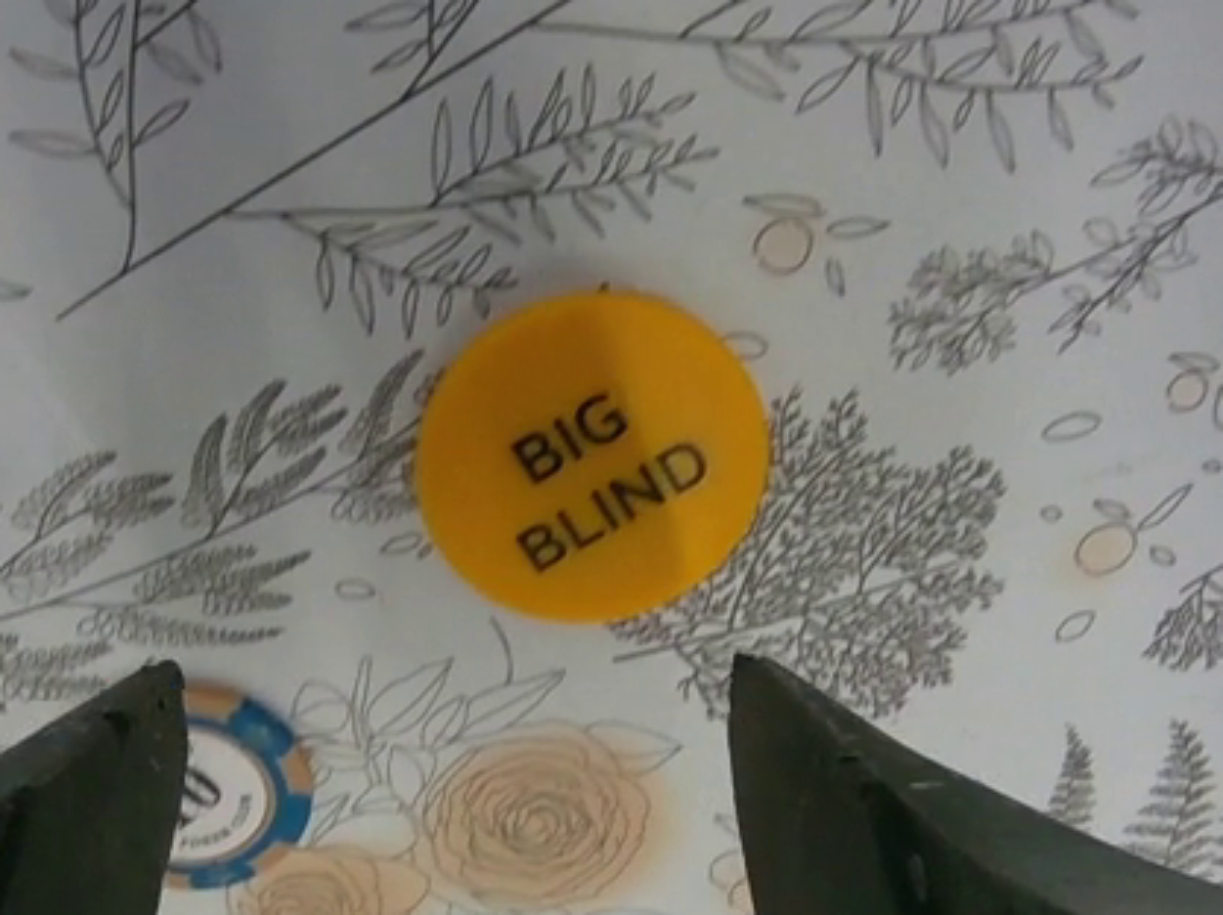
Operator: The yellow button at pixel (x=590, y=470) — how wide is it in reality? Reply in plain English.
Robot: To fit around the yellow button at pixel (x=590, y=470), the fingers should spread 49 millimeters.
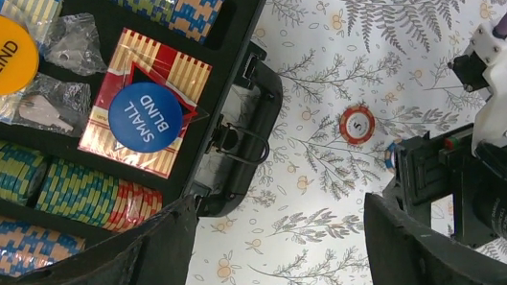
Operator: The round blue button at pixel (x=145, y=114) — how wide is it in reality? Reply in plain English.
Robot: To fit around the round blue button at pixel (x=145, y=114), the fingers should spread 47 millimeters.
